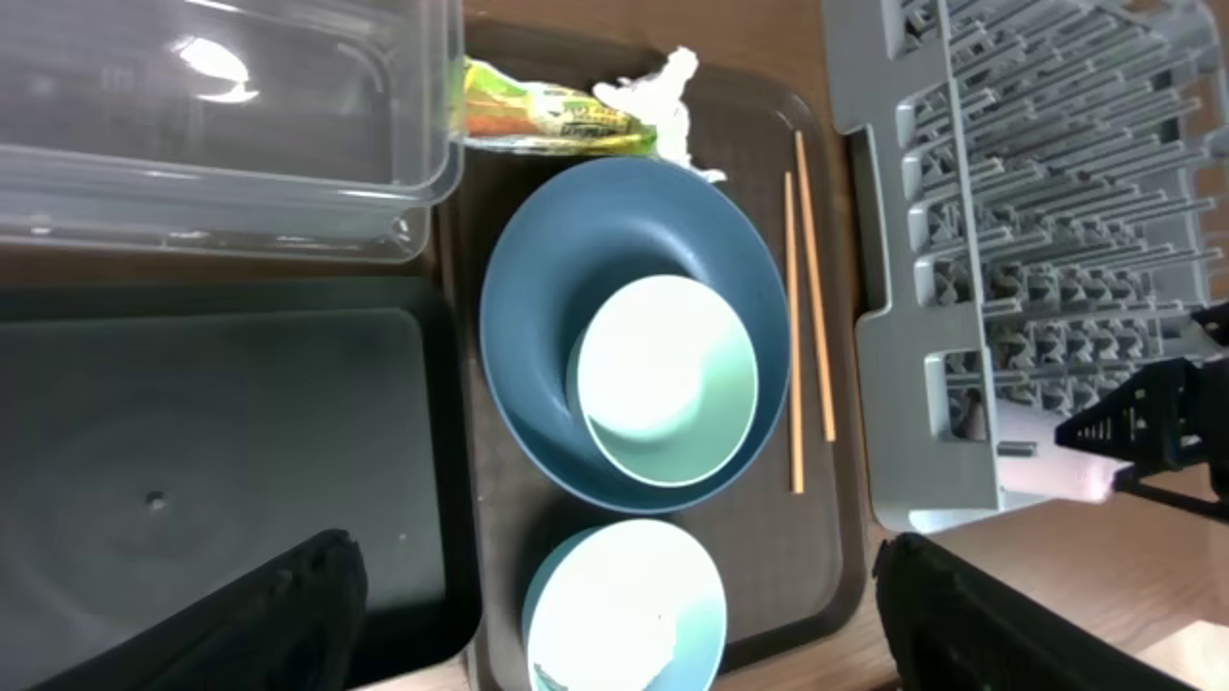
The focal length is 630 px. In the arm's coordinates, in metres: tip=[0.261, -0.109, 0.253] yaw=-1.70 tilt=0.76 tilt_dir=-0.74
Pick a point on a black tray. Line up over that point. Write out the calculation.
Black tray: pixel (233, 415)
Spot straight below the gripper: (374, 470)
Error right in the picture ~ -0.065 m
Error up in the picture ~ 0.026 m
Picture right, in the arm's axes = (cos(yaw), sin(yaw)) = (cos(-1.70), sin(-1.70)) = (-0.129, -0.992)
Picture up, in the arm's axes = (-sin(yaw), cos(yaw)) = (0.992, -0.129)
Move = error right * picture right + error up * picture up = -0.065 * (-0.129, -0.992) + 0.026 * (0.992, -0.129) = (0.034, 0.061) m
Target = tip + move = (0.261, -0.109) + (0.034, 0.061) = (0.295, -0.048) m
Distance to move = sqrt(0.034**2 + 0.061**2) = 0.070 m
Already lined up (within 0.02 m)? 0.070 >= 0.02, so no
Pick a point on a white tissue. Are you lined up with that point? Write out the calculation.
White tissue: pixel (646, 96)
Spot straight below the gripper: (374, 470)
Error right in the picture ~ 0.136 m
Error up in the picture ~ 0.224 m
Picture right, in the arm's axes = (cos(yaw), sin(yaw)) = (cos(-1.70), sin(-1.70)) = (-0.129, -0.992)
Picture up, in the arm's axes = (-sin(yaw), cos(yaw)) = (0.992, -0.129)
Move = error right * picture right + error up * picture up = 0.136 * (-0.129, -0.992) + 0.224 * (0.992, -0.129) = (0.205, -0.164) m
Target = tip + move = (0.261, -0.109) + (0.205, -0.164) = (0.466, -0.273) m
Distance to move = sqrt(0.205**2 + (-0.164)**2) = 0.263 m
Lined up (within 0.02 m)? 0.263 >= 0.02, so no
